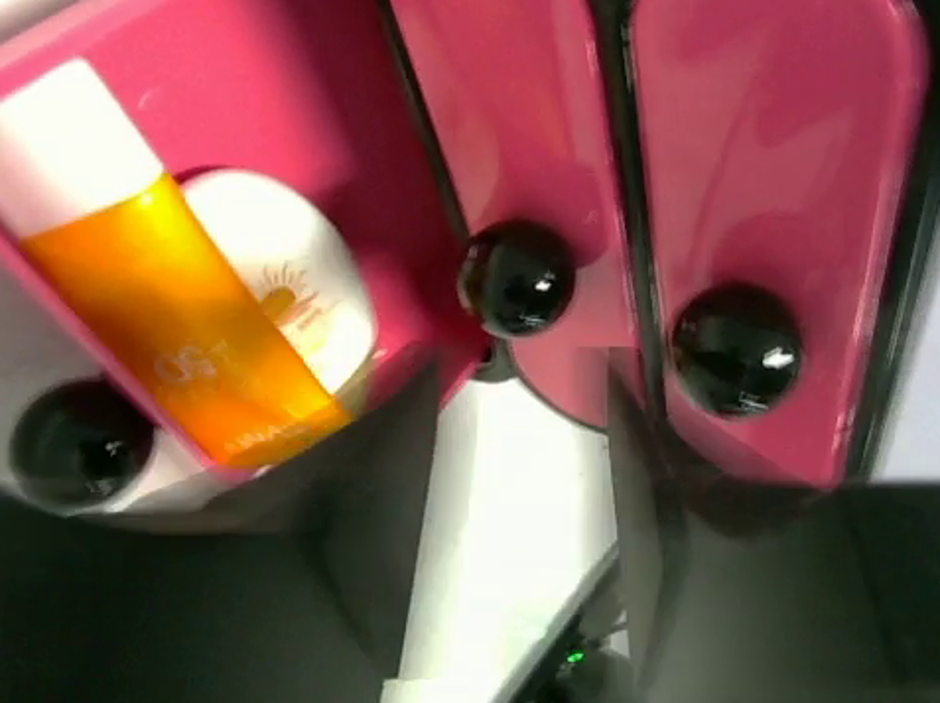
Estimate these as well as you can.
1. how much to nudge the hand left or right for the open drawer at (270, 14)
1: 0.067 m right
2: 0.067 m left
2
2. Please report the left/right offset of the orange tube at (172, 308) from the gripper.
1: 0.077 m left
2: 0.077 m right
1
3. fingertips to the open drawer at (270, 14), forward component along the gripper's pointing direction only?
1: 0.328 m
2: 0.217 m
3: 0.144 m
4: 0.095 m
4
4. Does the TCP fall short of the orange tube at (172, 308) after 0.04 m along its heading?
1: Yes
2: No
2
